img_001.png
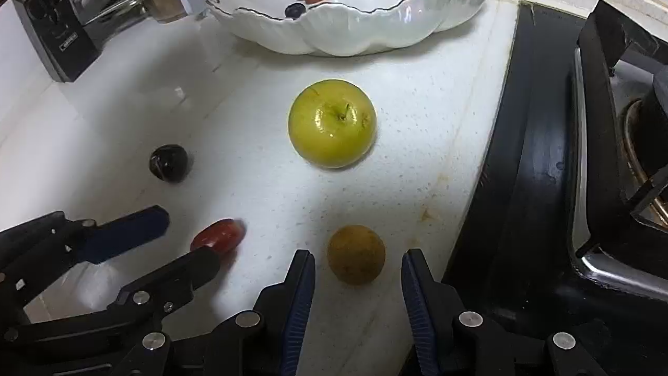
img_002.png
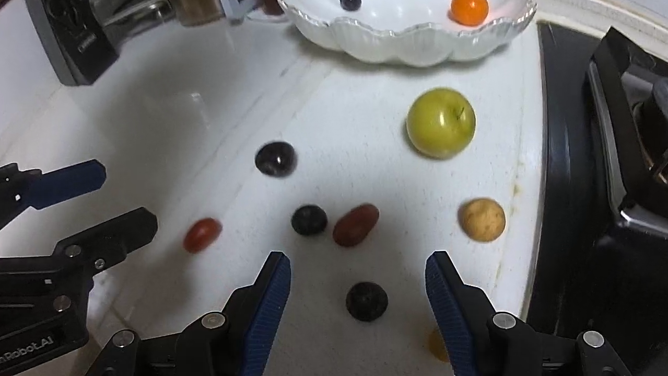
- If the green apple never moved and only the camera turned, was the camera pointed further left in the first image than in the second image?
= no
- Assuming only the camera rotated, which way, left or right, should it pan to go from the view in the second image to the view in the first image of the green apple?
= right
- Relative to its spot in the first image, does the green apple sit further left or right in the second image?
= right
